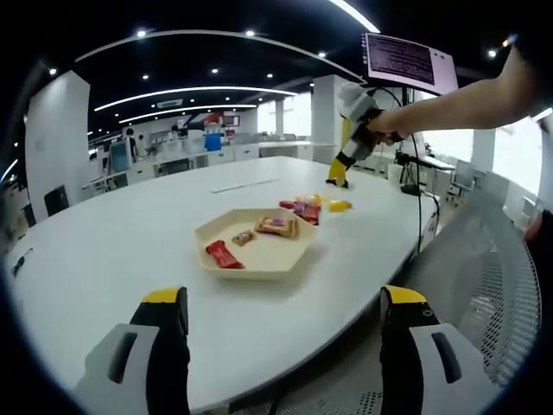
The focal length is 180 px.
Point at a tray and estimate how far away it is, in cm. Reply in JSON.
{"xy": [268, 257], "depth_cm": 28.4}
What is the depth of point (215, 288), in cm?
22.2
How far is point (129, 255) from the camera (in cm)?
26.2
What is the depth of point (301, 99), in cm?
472.6
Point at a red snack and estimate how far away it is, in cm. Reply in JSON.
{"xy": [216, 250], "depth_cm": 27.1}
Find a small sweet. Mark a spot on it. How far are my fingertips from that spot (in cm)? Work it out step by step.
Where the fingertips would meet: at (279, 281), depth ~ 12.4 cm
Small sweet: at (244, 237), depth ~ 32.2 cm
Ahead = object depth - fingertip depth = 32.2 - 12.4 = 19.8 cm
Right of the fingertips ~ -6.6 cm
Down from the fingertips ~ -0.3 cm
Straight-line distance = sqrt(ahead**2 + right**2 + down**2) = sqrt(19.8**2 + (-6.6)**2 + (-0.3)**2) = 20.9 cm
